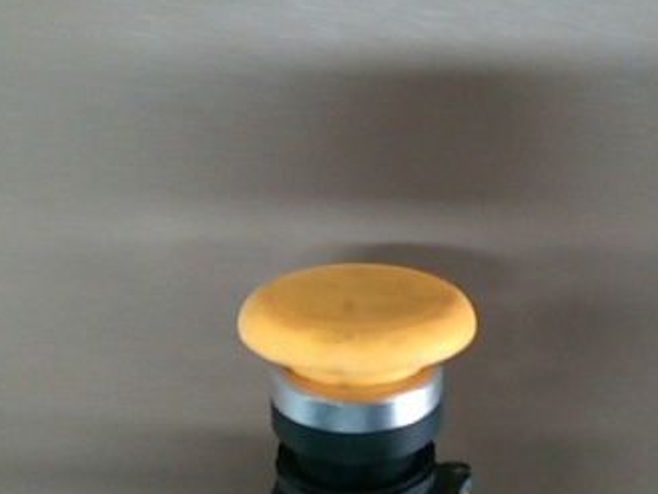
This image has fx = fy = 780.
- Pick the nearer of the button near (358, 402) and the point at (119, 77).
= button near (358, 402)
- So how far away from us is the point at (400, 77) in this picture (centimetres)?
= 16.8
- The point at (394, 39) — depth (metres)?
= 0.167
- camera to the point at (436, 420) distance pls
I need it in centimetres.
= 13.6
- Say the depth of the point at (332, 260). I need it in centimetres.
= 18.0
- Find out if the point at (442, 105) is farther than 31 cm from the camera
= no
